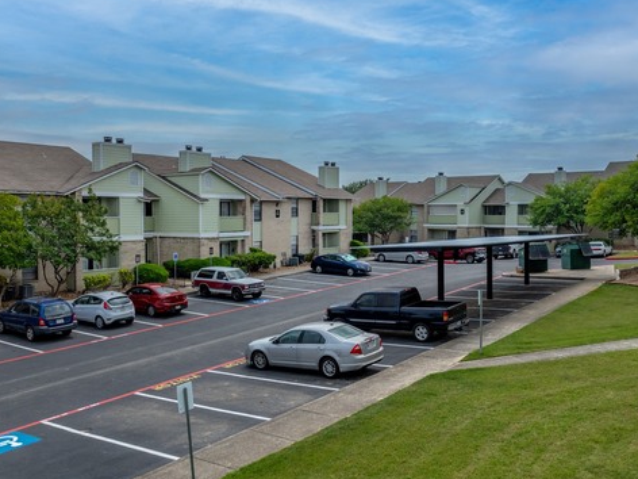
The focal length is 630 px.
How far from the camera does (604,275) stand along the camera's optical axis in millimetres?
38130

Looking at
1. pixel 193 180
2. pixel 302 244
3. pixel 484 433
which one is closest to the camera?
pixel 484 433

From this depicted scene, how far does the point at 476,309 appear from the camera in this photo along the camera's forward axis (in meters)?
28.1

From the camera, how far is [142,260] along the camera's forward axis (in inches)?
1548

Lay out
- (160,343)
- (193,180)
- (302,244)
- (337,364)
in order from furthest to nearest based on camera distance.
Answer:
1. (302,244)
2. (193,180)
3. (160,343)
4. (337,364)

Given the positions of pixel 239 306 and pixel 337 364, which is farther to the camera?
pixel 239 306

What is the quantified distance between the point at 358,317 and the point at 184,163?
84.9 ft

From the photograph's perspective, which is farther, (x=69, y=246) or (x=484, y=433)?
(x=69, y=246)

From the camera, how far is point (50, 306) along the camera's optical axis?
80.7ft

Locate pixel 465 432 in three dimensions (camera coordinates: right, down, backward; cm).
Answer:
(263, 346, -1116)

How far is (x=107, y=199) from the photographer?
123 feet

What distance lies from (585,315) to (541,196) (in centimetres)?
4242

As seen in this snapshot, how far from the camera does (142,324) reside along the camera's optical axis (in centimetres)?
2752

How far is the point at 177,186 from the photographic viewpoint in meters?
41.7

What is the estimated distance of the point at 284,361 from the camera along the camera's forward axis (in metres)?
18.3

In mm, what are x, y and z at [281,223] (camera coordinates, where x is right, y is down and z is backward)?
(-2969, -1234, -50149)

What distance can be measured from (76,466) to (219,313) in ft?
58.3

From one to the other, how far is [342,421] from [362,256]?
45.3m

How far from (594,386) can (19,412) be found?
536 inches

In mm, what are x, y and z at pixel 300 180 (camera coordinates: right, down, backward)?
(-1665, -5370, -57409)

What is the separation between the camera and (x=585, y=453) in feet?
31.7

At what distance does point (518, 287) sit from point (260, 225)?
67.7 feet

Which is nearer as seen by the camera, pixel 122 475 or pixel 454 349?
pixel 122 475
